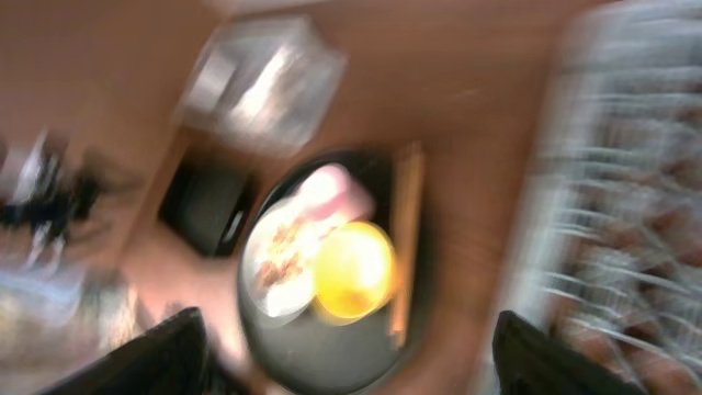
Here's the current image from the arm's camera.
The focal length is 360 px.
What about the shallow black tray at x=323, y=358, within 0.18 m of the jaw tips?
No
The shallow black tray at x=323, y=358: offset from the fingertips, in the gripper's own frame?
Left: 0.036 m; down: 0.333 m; forward: 0.279 m
